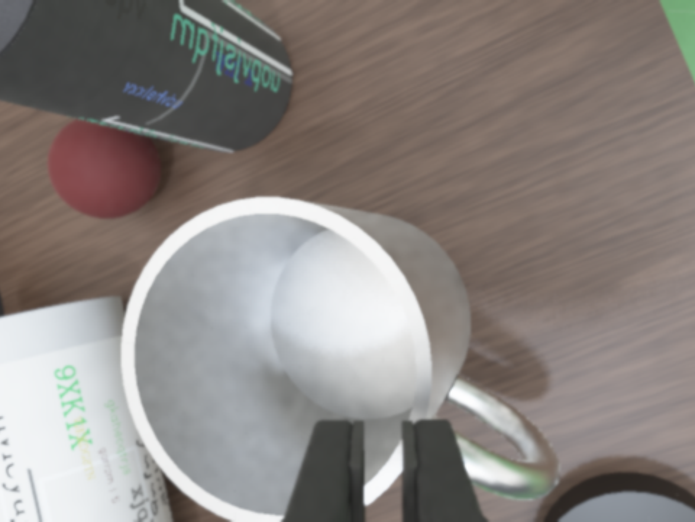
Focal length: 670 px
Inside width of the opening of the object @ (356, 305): 7.6 cm
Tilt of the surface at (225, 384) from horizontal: 89°
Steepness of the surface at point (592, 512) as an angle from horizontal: 0°
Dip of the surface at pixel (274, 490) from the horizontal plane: 89°
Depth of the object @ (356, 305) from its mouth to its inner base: 8.4 cm
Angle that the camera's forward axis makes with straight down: 18°
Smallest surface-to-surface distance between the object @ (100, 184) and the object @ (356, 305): 5.2 cm
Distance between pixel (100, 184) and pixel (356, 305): 10.1 cm
